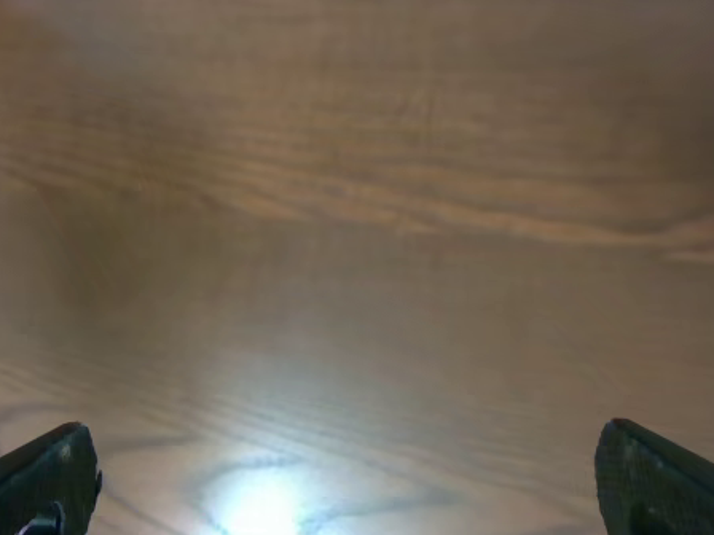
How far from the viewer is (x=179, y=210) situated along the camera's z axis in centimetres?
43.0

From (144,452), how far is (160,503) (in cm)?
4.1

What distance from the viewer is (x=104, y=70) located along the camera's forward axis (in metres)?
0.469

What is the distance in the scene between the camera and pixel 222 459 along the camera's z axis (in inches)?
15.27

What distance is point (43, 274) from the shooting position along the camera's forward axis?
1.469 ft

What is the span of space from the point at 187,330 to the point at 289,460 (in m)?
0.131

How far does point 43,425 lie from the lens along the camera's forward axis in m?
0.424

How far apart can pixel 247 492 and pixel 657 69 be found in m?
0.424

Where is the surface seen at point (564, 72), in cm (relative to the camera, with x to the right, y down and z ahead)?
(15.1, -14.2, 38.2)

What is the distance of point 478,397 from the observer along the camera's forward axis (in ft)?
1.174

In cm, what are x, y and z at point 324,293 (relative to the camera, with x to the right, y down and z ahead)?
(-2.5, 2.0, 39.2)

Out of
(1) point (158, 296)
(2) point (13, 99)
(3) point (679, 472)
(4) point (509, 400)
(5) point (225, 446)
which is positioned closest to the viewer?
(3) point (679, 472)

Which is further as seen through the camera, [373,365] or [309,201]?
[309,201]

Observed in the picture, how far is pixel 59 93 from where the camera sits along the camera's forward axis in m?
0.477

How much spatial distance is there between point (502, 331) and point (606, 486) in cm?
27.4

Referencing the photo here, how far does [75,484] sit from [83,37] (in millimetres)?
516

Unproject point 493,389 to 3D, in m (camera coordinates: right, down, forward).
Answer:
(0.093, 0.084, 0.357)

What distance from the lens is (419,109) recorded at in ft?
1.313

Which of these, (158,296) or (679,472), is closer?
(679,472)

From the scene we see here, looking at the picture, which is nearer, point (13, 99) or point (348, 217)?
point (348, 217)

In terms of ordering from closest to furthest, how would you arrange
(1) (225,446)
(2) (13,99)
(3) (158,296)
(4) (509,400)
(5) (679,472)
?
(5) (679,472) → (4) (509,400) → (1) (225,446) → (3) (158,296) → (2) (13,99)

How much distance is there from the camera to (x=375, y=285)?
0.385 metres

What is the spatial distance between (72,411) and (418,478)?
289mm
